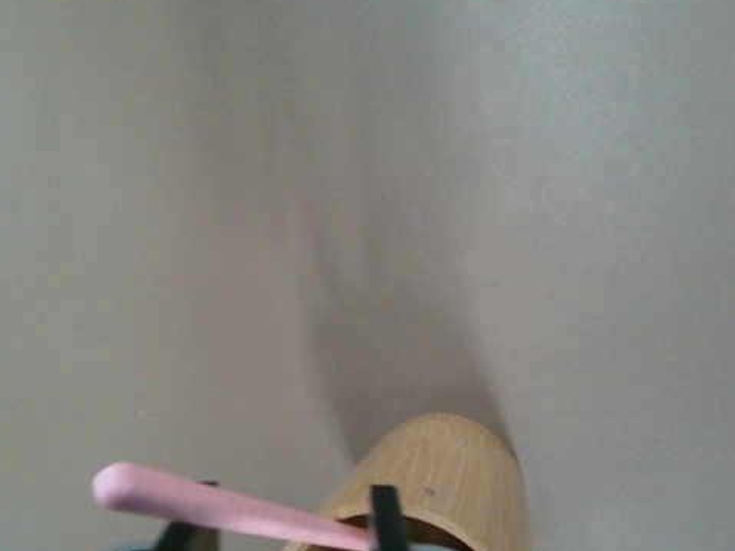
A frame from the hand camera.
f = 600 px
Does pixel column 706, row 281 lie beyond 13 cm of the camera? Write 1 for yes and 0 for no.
1
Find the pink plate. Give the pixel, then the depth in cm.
I can't see the pink plate here.
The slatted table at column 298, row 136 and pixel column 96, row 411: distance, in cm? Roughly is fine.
I can't tell, because I don't see any slatted table.
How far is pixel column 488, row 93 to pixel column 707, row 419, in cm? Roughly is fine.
17 cm
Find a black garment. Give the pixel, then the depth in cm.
The camera can't see the black garment from here.
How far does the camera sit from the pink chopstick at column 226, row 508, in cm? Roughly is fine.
13 cm
